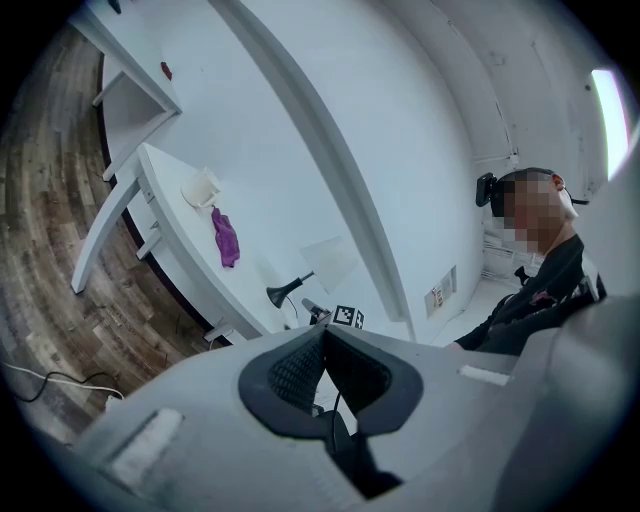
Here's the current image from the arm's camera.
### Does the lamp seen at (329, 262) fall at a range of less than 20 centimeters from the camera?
no

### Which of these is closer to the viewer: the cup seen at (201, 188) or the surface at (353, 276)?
the cup seen at (201, 188)

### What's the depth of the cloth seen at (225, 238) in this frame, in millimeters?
around 411 millimeters

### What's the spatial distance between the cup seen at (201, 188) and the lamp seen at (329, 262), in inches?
around 18.3 inches

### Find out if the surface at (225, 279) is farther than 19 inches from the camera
no

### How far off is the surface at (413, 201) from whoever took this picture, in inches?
around 37.0 inches

